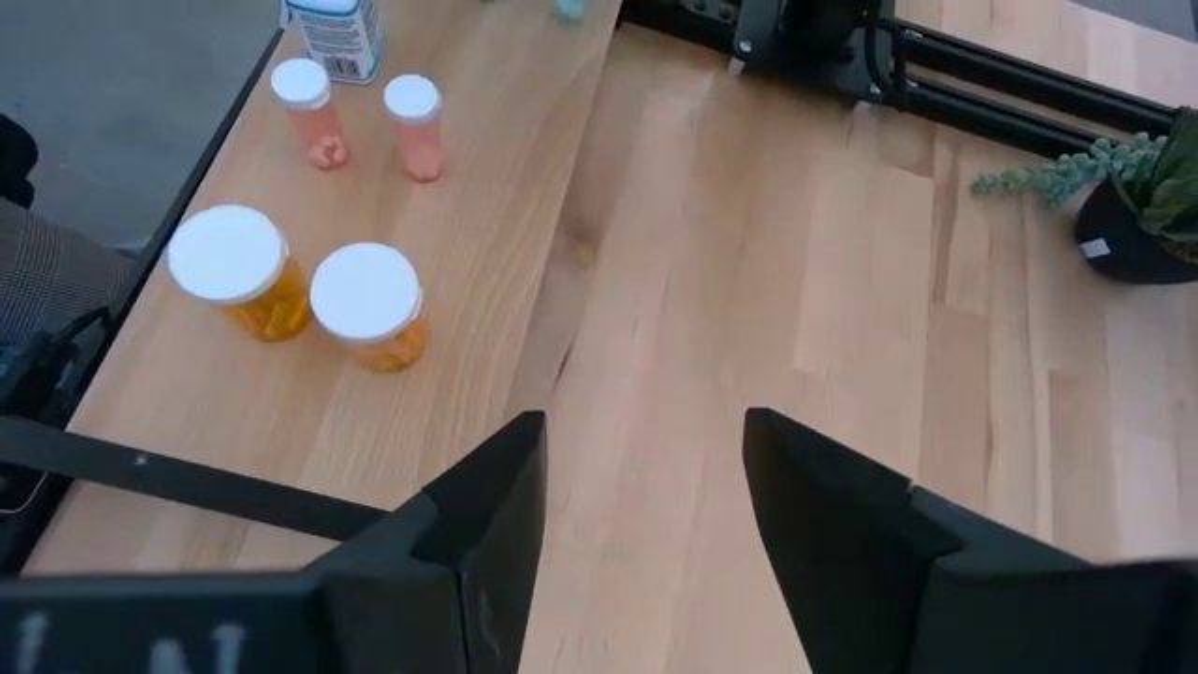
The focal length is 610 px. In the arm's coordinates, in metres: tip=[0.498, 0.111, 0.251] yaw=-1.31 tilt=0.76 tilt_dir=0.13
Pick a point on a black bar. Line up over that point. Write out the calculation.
Black bar: at (43, 448)
Going straight down, the gripper lands at: (563, 534)
Gap right in the picture: about -0.154 m
Gap up in the picture: about 0.008 m
Picture right, in the arm's axes = (cos(yaw), sin(yaw)) = (cos(-1.31), sin(-1.31)) = (0.258, -0.966)
Picture up, in the arm's axes = (-sin(yaw), cos(yaw)) = (0.966, 0.258)
Move = gap right * picture right + gap up * picture up = -0.154 * (0.258, -0.966) + 0.008 * (0.966, 0.258) = (-0.032, 0.151) m
Target = tip + move = (0.498, 0.111) + (-0.032, 0.151) = (0.466, 0.262) m
Distance to move = sqrt((-0.032)^2 + 0.151^2) = 0.154 m
Lined up to begin with (within 0.02 m)? 0.154 >= 0.02, so no
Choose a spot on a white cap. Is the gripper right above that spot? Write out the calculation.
White cap: at (227, 249)
Going straight down, the gripper lands at: (563, 534)
Gap right in the picture: about -0.151 m
Gap up in the picture: about 0.101 m
Picture right, in the arm's axes = (cos(yaw), sin(yaw)) = (cos(-1.31), sin(-1.31)) = (0.258, -0.966)
Picture up, in the arm's axes = (-sin(yaw), cos(yaw)) = (0.966, 0.258)
Move = gap right * picture right + gap up * picture up = -0.151 * (0.258, -0.966) + 0.101 * (0.966, 0.258) = (0.059, 0.172) m
Target = tip + move = (0.498, 0.111) + (0.059, 0.172) = (0.557, 0.283) m
Distance to move = sqrt(0.059^2 + 0.172^2) = 0.182 m
Lined up (within 0.02 m)? 0.182 >= 0.02, so no
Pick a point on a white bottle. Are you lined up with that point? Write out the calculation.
White bottle: at (356, 36)
Going straight down, the gripper lands at: (563, 534)
Gap right in the picture: about -0.130 m
Gap up in the picture: about 0.257 m
Picture right, in the arm's axes = (cos(yaw), sin(yaw)) = (cos(-1.31), sin(-1.31)) = (0.258, -0.966)
Picture up, in the arm's axes = (-sin(yaw), cos(yaw)) = (0.966, 0.258)
Move = gap right * picture right + gap up * picture up = -0.130 * (0.258, -0.966) + 0.257 * (0.966, 0.258) = (0.215, 0.192) m
Target = tip + move = (0.498, 0.111) + (0.215, 0.192) = (0.713, 0.303) m
Distance to move = sqrt(0.215^2 + 0.192^2) = 0.288 m
Lined up (within 0.02 m)? 0.288 >= 0.02, so no
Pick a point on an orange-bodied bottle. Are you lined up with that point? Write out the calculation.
Orange-bodied bottle: at (302, 85)
Going straight down, the gripper lands at: (563, 534)
Gap right in the picture: about -0.142 m
Gap up in the picture: about 0.200 m
Picture right, in the arm's axes = (cos(yaw), sin(yaw)) = (cos(-1.31), sin(-1.31)) = (0.258, -0.966)
Picture up, in the arm's axes = (-sin(yaw), cos(yaw)) = (0.966, 0.258)
Move = gap right * picture right + gap up * picture up = -0.142 * (0.258, -0.966) + 0.200 * (0.966, 0.258) = (0.157, 0.189) m
Target = tip + move = (0.498, 0.111) + (0.157, 0.189) = (0.655, 0.300) m
Distance to move = sqrt(0.157^2 + 0.189^2) = 0.246 m
Lined up (within 0.02 m)? 0.246 >= 0.02, so no
